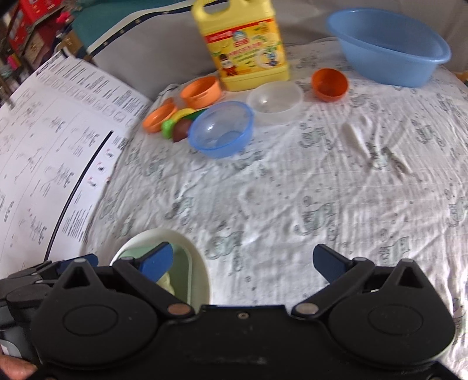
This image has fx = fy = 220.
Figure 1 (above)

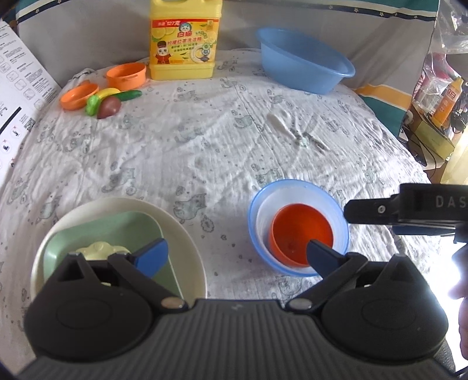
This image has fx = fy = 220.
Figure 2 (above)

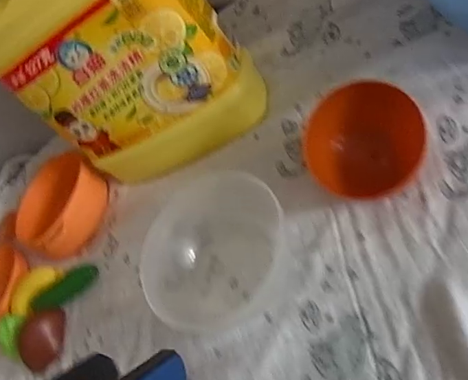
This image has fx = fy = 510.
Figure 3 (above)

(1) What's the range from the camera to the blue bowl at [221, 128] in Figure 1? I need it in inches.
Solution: 14.4
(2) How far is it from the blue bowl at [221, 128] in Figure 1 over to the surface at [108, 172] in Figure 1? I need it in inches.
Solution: 12.8
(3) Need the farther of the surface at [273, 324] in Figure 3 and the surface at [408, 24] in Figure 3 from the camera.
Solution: surface at [408, 24] in Figure 3
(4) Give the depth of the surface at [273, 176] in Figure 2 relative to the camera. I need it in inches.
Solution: 11.3
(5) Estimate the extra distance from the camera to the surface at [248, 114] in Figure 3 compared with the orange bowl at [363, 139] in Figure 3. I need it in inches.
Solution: 3.2
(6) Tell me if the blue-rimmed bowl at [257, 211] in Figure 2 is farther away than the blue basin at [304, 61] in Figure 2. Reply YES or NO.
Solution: NO
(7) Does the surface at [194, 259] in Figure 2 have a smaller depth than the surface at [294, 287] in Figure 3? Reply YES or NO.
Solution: YES
